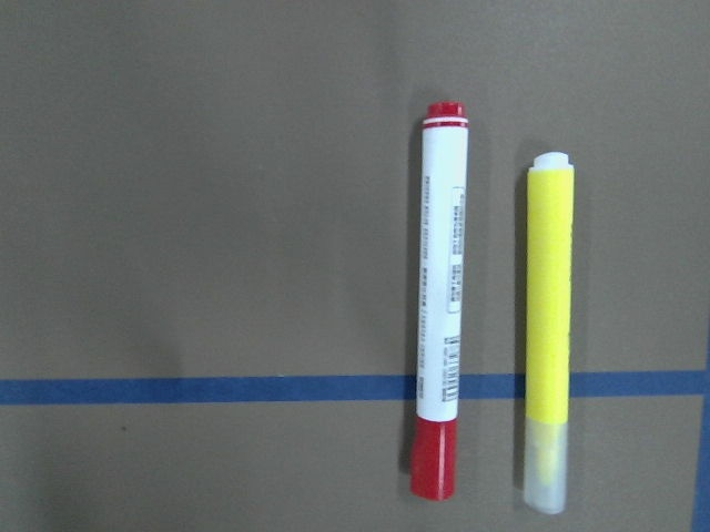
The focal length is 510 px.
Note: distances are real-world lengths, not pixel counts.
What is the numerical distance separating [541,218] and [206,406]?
0.463 ft

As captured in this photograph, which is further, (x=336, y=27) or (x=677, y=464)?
(x=677, y=464)

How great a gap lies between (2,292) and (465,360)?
6.84 inches

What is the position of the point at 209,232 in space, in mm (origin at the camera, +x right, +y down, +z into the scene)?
(-53, -13, 188)

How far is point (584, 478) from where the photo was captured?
0.674 feet

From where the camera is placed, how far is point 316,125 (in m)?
0.185

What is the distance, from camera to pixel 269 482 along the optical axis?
0.660 ft

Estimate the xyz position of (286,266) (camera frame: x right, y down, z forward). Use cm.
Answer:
(-2.5, -0.1, 19.1)

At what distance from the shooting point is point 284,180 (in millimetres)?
187

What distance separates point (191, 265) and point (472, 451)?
0.130m

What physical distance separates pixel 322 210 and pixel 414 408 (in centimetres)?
8.4

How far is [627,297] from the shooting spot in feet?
0.644

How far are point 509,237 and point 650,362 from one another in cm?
7.5

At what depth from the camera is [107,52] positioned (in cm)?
17.9

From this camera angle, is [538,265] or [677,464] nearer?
[538,265]

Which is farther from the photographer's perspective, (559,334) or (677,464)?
(677,464)

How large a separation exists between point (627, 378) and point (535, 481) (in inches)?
2.13

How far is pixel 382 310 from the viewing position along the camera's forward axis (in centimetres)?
19.4

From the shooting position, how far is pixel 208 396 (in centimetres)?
19.5

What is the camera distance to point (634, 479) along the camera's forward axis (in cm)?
20.6

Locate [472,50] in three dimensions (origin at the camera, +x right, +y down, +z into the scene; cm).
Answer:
(4.2, -7.8, 18.4)
